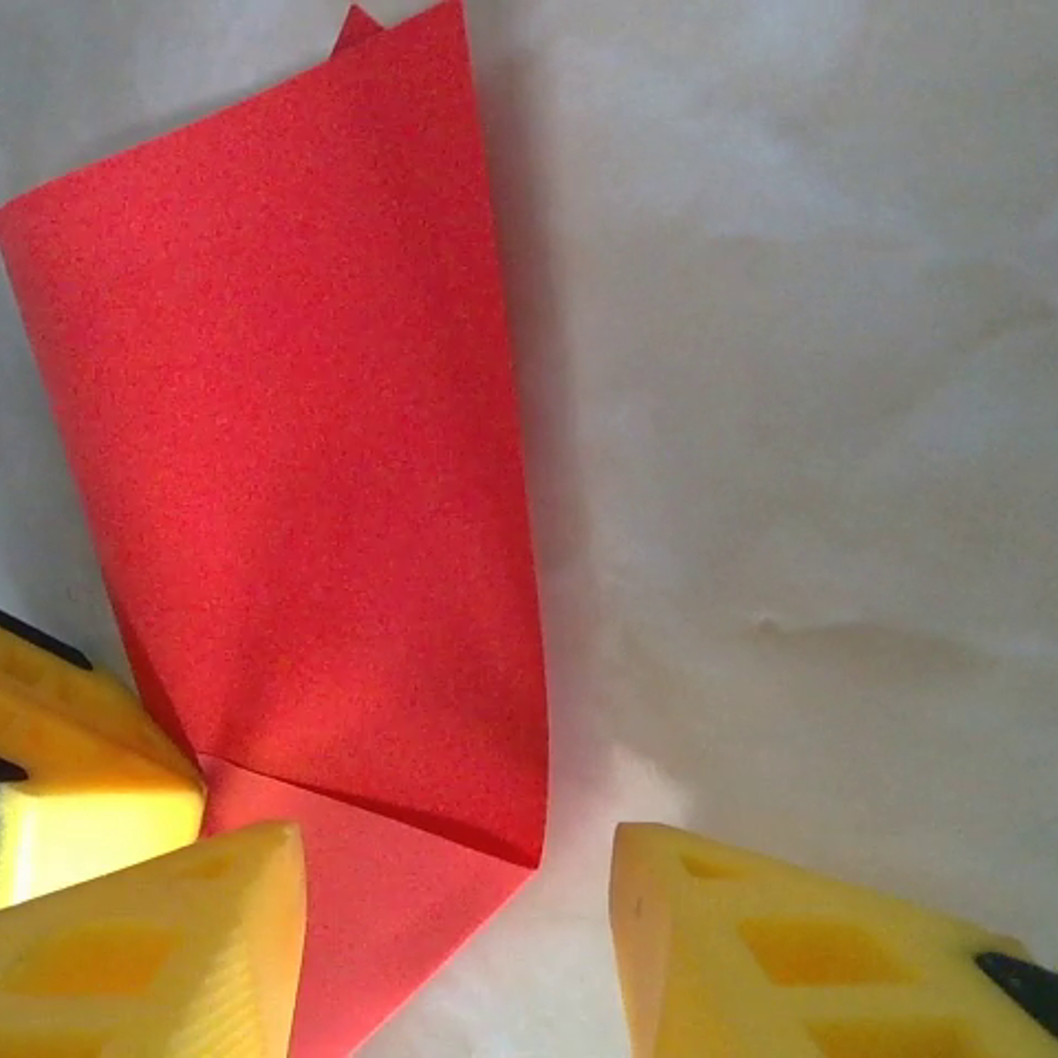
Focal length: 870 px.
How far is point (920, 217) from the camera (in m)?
0.07
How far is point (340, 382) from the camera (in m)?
0.12
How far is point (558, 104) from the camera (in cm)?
9.4
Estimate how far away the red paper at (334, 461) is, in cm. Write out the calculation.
Physical size ≈ 11.9 cm
Opposite edges: (226, 111), (477, 922)
Apparent size = √((477 − 226)² + (922 − 111)²) = 849 px
Depth = focal length × physical size ÷ apparent size = 870 × 11.9 ÷ 849 = 12.2 cm
